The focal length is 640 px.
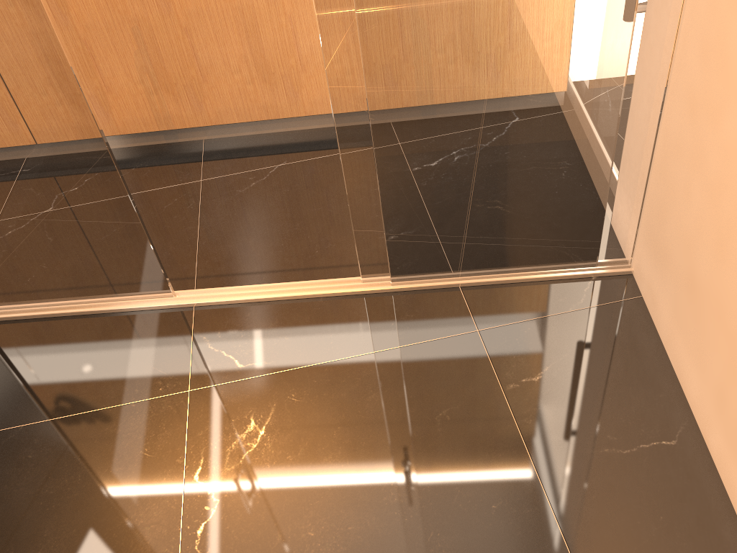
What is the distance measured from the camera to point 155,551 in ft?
5.70

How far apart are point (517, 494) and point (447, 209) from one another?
925 millimetres

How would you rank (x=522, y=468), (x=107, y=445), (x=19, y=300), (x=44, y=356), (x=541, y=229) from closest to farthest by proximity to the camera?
(x=522, y=468) → (x=107, y=445) → (x=541, y=229) → (x=44, y=356) → (x=19, y=300)

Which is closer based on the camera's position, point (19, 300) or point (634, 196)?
point (634, 196)

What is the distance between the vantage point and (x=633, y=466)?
1754 mm

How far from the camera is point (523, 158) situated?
2.01 meters

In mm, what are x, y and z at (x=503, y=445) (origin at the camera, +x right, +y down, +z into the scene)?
(392, 490, 1852)

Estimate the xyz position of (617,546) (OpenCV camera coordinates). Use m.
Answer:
(0.63, 0.68, 1.60)

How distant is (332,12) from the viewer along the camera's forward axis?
1748mm

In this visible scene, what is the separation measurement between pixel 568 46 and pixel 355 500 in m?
1.39

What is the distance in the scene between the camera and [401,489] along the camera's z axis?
5.86 ft

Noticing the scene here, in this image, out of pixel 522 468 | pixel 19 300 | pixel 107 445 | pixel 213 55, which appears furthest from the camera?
pixel 213 55

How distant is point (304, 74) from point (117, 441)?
6.37 ft

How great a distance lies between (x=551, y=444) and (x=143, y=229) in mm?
1539

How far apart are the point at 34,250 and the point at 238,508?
1.26m

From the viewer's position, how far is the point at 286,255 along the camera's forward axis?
262 cm

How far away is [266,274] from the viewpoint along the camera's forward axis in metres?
2.55

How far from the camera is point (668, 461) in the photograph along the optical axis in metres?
1.75

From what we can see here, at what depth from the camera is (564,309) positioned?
2.21 meters

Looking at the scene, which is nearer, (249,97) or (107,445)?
(107,445)

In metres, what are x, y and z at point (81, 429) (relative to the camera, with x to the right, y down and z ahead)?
(-0.94, 0.50, 2.08)

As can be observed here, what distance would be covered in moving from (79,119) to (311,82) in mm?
1418
